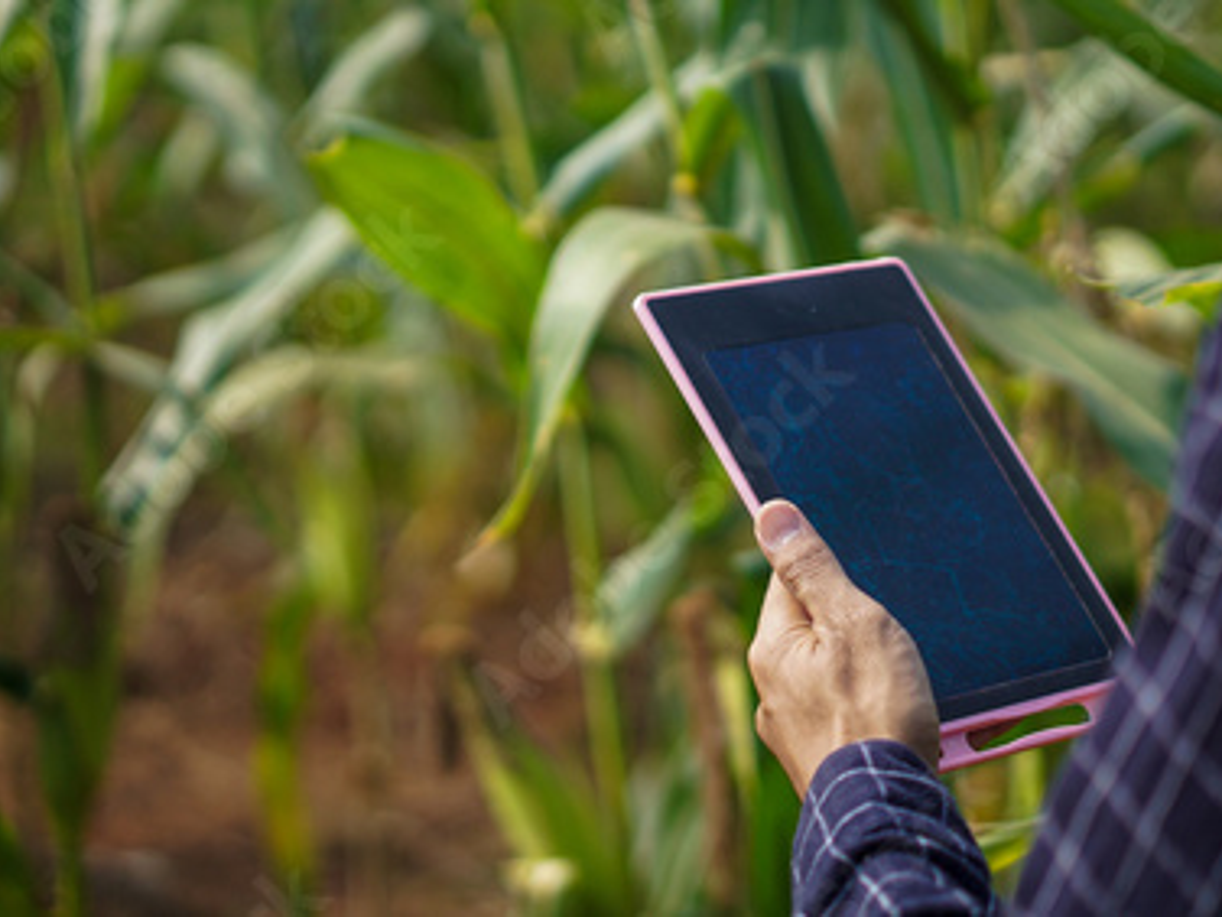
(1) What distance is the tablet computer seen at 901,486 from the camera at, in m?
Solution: 1.153 m
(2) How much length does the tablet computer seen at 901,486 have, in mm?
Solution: 232 mm
